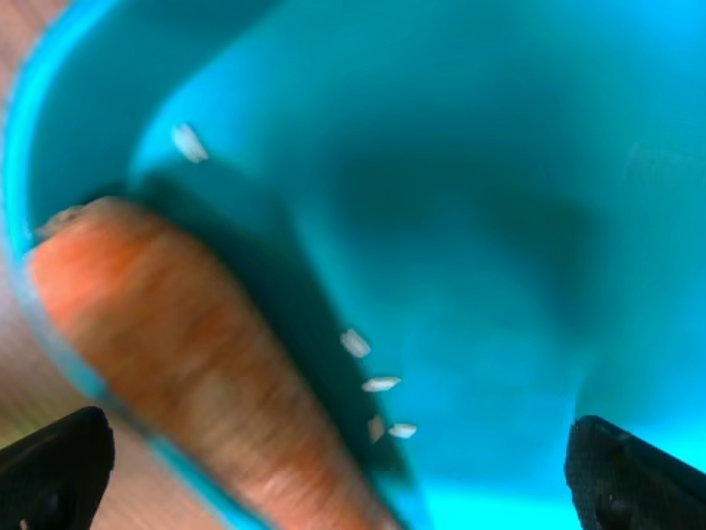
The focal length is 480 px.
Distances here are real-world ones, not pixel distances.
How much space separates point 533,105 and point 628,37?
0.052 feet

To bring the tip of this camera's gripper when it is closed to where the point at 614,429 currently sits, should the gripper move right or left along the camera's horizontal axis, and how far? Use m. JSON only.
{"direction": "right", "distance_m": 0.050}

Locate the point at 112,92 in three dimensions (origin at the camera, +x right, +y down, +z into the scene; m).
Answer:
(-0.038, -0.027, 0.074)

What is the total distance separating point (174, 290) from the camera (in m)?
0.072

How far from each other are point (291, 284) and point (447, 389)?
1.56 inches

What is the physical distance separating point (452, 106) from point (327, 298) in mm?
42

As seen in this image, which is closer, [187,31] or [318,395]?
[187,31]

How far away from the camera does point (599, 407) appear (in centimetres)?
10.0

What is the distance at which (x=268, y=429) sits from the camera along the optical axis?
81 millimetres

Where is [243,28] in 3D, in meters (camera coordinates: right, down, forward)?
(-0.017, -0.037, 0.074)

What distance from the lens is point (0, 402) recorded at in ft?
0.385

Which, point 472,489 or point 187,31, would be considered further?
point 472,489

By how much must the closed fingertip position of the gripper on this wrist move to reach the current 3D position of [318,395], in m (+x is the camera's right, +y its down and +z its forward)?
(-0.004, -0.006, 0.009)

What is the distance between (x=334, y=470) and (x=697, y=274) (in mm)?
76

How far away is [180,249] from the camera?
0.246 feet

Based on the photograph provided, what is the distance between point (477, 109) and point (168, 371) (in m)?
0.064

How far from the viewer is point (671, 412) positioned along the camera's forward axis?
0.099 meters

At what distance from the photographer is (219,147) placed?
83 mm

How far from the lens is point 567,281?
0.290 ft

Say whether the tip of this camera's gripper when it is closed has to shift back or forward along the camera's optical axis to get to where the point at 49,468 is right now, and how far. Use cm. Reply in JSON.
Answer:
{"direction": "back", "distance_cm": 2.1}

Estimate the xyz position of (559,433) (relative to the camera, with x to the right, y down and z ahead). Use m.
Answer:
(0.044, 0.036, 0.103)

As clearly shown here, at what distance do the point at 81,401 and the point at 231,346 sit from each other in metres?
0.064

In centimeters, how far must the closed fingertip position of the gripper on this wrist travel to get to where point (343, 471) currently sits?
0.8

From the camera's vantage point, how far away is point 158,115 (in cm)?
8.1
